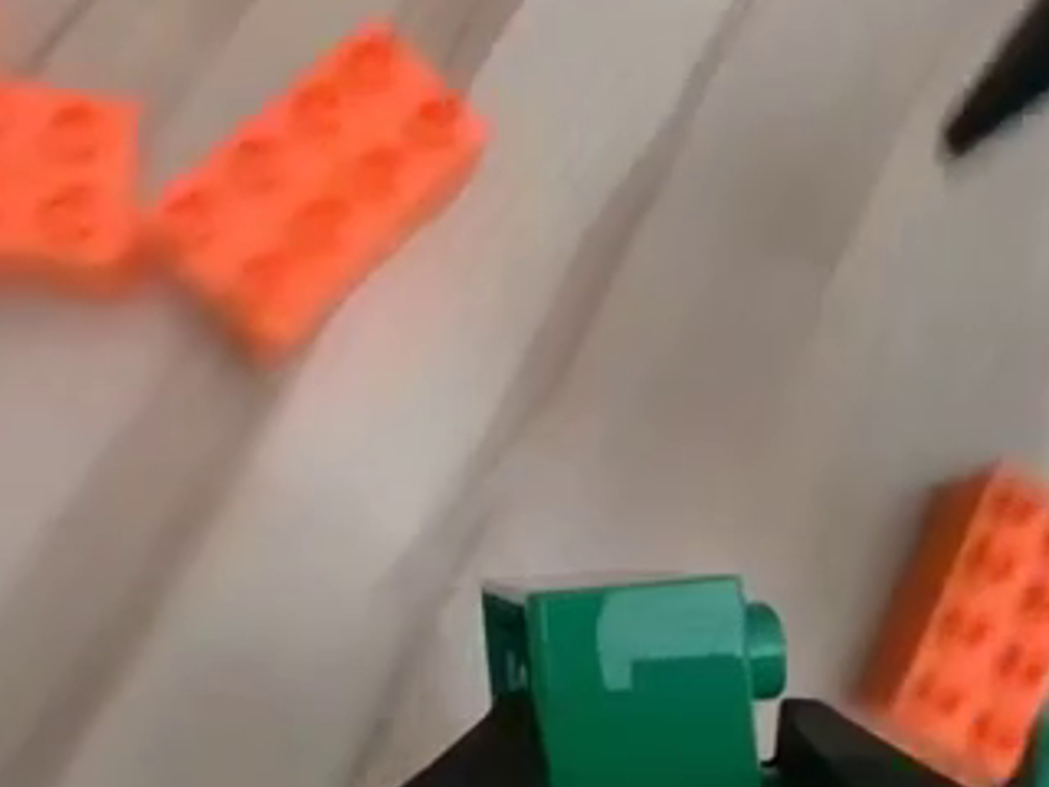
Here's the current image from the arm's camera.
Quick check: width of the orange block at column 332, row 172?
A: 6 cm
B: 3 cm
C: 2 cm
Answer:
B
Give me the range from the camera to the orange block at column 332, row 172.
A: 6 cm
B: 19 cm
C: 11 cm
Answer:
B
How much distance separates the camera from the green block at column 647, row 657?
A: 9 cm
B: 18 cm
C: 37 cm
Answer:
A
